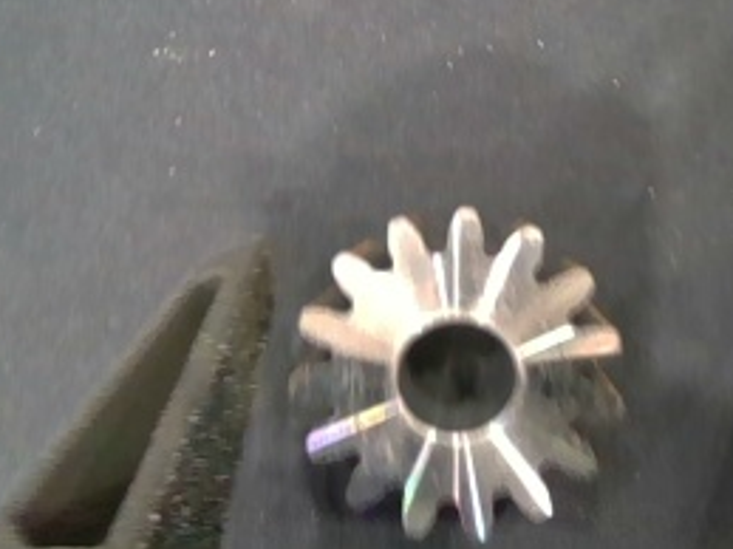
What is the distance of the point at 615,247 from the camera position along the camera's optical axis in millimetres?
137

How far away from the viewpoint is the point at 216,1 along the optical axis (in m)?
0.14

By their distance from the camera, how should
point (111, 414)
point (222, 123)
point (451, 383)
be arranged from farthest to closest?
point (222, 123) → point (451, 383) → point (111, 414)

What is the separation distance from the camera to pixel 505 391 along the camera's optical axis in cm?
11.7

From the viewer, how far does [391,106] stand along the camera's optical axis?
139 mm

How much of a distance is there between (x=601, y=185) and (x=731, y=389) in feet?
0.12

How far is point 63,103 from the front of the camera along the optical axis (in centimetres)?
14.5

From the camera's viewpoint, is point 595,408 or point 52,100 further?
point 52,100

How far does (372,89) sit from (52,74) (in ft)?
0.16

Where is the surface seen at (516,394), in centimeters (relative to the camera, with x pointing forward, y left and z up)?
(11.5, -1.9, -1.5)

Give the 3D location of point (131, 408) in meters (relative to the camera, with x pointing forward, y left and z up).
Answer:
(0.100, 0.024, -0.014)

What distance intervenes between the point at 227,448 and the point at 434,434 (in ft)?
0.09

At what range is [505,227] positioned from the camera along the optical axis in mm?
139

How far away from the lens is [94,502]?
0.09 m

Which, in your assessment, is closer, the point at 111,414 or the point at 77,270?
the point at 111,414

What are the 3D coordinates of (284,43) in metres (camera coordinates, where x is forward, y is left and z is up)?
(0.140, 0.012, 0.034)

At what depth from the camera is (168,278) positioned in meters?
0.15

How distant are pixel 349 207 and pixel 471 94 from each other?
2.5 cm

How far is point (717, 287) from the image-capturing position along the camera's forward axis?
136 millimetres

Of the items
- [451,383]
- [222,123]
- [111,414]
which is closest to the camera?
[111,414]

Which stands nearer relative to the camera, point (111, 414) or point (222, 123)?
point (111, 414)
